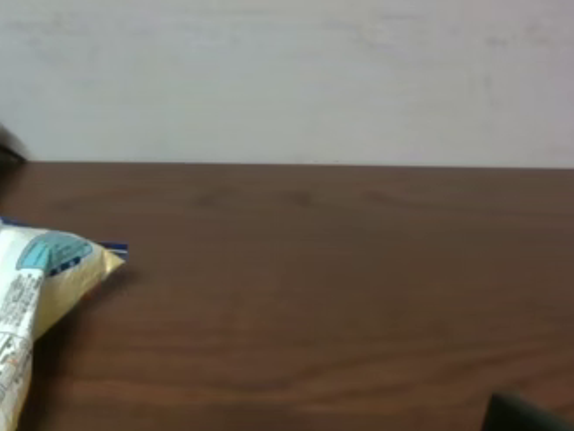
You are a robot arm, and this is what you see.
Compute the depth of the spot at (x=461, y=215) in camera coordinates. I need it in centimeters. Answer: The camera is 53.8 centimeters from the spot at (x=461, y=215).
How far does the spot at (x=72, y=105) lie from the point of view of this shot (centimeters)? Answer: Around 55.9 centimeters.
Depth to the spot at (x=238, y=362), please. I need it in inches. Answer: About 13.5 inches.
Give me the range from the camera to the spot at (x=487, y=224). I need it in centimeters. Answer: Somewhere near 52.8 centimeters.
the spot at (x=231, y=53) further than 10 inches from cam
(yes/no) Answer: yes
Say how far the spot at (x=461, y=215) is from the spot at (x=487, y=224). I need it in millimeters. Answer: approx 22 millimeters
